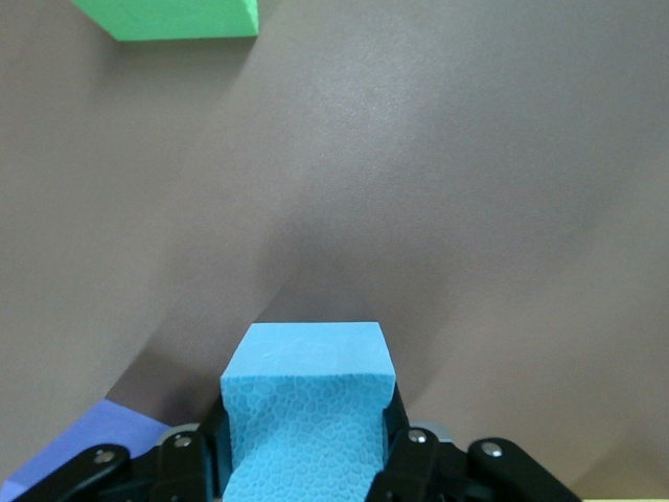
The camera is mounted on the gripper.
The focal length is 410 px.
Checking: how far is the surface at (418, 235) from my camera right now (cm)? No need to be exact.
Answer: 19 cm
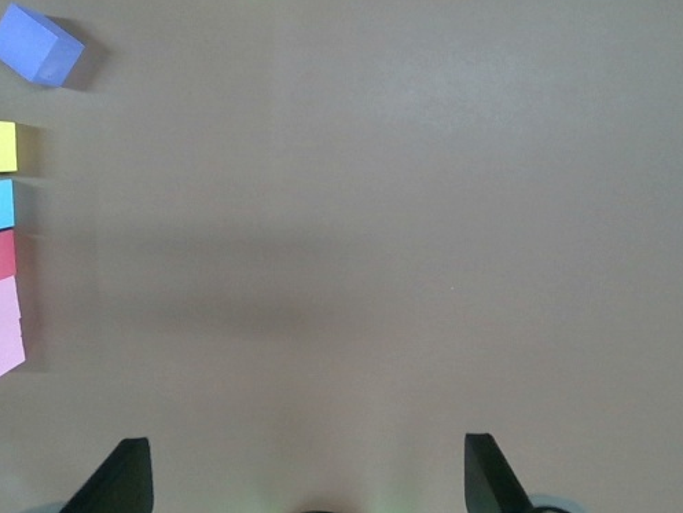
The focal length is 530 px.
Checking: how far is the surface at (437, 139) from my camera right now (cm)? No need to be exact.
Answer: 64 cm
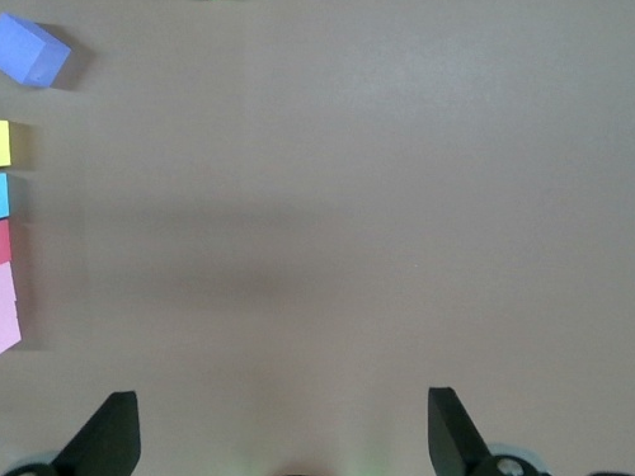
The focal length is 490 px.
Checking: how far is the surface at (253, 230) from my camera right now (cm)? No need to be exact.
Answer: 67 cm
